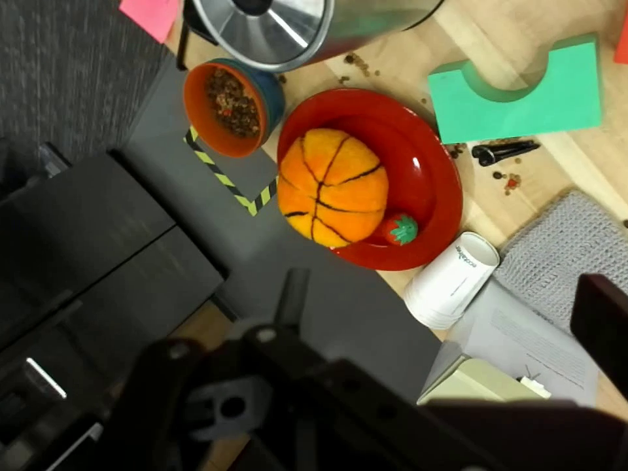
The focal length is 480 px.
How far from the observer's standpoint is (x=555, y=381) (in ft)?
1.70

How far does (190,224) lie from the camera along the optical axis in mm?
2603

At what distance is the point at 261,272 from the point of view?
253.3cm

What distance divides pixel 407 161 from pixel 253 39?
28.8cm

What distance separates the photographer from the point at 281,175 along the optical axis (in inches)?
23.17

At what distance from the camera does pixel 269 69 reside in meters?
0.34

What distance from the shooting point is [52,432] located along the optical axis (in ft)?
6.18

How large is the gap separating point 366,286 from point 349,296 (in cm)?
13.0

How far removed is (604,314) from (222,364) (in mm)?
108

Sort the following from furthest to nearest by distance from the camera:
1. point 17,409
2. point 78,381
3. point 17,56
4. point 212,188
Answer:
point 17,56
point 212,188
point 78,381
point 17,409

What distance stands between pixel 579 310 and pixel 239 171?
2.11m

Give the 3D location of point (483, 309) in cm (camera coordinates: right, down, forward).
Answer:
(20.3, 8.9, 56.0)

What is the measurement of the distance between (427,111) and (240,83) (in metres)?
0.23

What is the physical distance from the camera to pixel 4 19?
95.38 inches

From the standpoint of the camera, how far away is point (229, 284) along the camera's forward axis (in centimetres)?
273.2

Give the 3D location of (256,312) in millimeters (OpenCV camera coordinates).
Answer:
(-321, 436, 2760)

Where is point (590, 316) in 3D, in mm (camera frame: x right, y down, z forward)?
(86, 25, 142)

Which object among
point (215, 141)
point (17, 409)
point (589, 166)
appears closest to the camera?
point (589, 166)

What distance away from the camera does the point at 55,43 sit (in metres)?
2.33

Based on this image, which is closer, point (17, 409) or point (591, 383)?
point (591, 383)

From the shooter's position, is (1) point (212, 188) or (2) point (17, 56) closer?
(1) point (212, 188)

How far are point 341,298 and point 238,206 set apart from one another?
2.193 ft

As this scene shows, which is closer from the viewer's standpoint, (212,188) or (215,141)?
(215,141)
